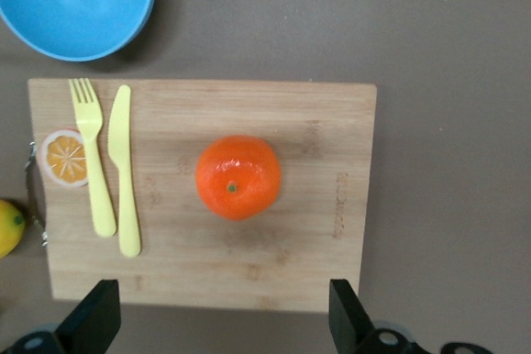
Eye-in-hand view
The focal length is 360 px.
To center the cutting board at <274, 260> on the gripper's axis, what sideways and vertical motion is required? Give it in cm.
Right: 3.8 centimetres, down: 6.6 centimetres.
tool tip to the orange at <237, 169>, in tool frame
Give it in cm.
Right: 0.2 centimetres, up: 3.8 centimetres, forward: 12.6 centimetres.
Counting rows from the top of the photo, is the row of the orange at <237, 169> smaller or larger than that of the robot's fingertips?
Smaller.
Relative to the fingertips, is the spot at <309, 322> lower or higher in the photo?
Lower.
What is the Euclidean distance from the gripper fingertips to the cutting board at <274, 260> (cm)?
21.0 centimetres.
